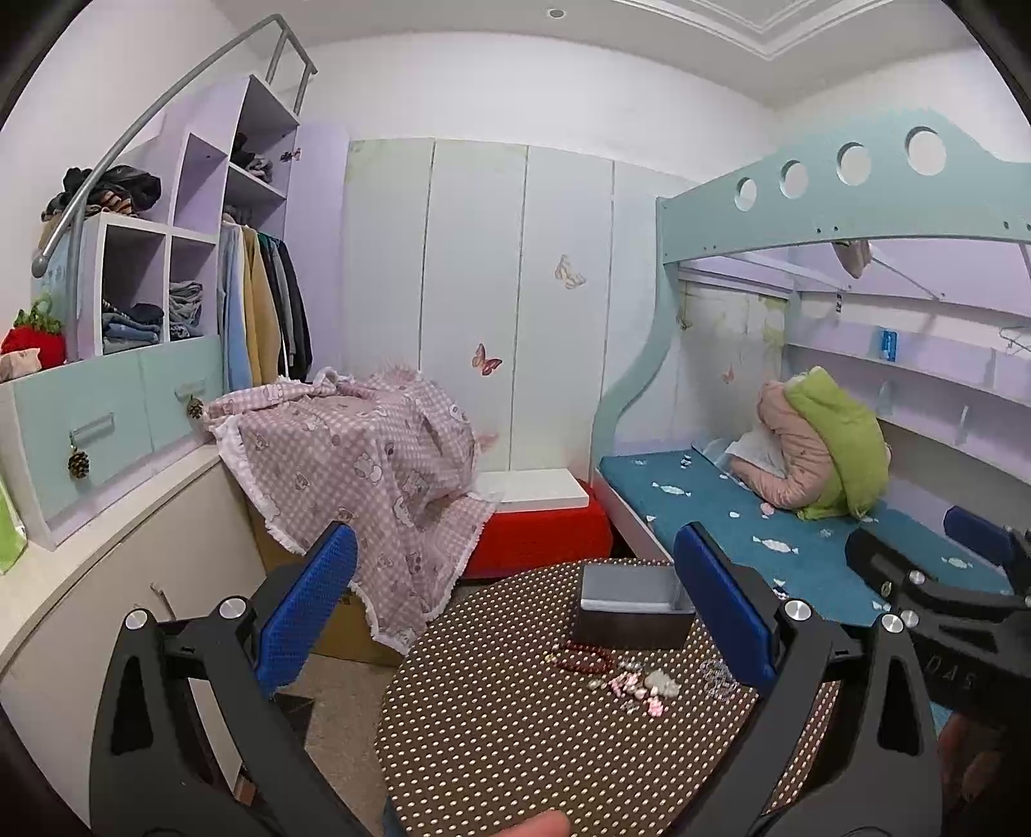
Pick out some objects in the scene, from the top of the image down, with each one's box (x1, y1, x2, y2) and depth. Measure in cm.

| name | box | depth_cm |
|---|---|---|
| pink checkered cloth | [204, 369, 494, 654] | 96.2 |
| pink pillow | [730, 381, 834, 509] | 117.2 |
| white flat box | [472, 469, 589, 513] | 160.4 |
| red storage box | [463, 482, 613, 579] | 146.2 |
| dark brown box | [572, 564, 696, 650] | 49.7 |
| red beaded bracelet | [550, 641, 615, 675] | 39.7 |

